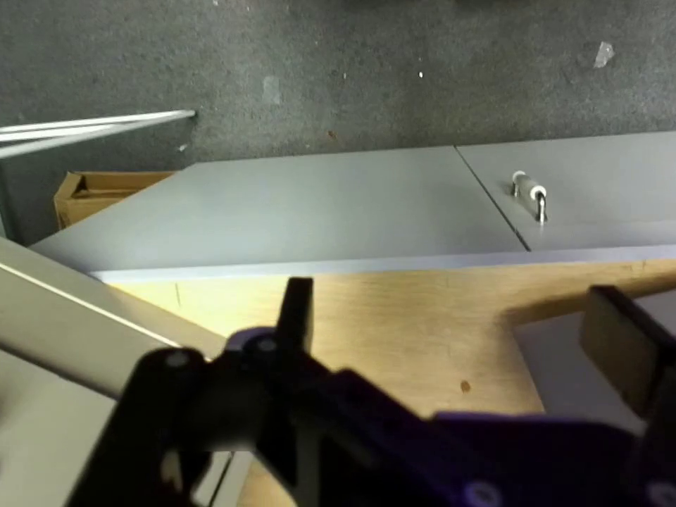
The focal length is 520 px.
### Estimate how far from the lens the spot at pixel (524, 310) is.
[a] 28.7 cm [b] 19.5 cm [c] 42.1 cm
c

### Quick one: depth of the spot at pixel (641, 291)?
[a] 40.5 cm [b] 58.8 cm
a

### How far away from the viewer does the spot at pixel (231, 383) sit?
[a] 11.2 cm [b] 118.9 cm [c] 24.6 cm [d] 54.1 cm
a

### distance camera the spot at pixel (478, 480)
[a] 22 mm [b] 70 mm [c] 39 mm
b

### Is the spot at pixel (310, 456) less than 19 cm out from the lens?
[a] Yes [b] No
a

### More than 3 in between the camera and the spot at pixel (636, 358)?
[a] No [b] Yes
b

